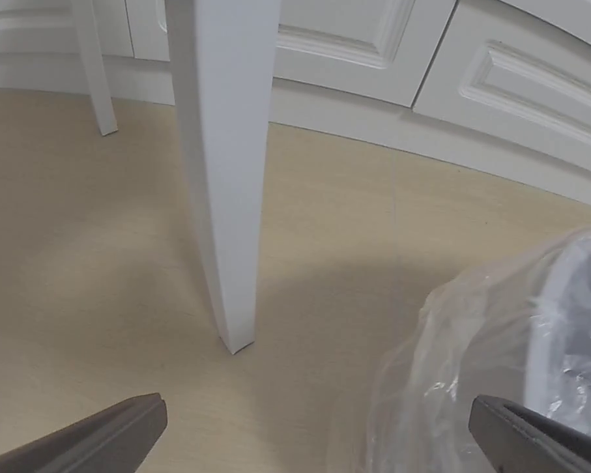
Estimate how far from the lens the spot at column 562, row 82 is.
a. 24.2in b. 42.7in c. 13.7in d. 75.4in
c

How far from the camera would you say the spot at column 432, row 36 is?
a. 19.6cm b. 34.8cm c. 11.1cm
b

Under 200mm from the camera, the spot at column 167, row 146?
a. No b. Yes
a

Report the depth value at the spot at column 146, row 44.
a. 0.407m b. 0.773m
a

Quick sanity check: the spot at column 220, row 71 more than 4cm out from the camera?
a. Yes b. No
a

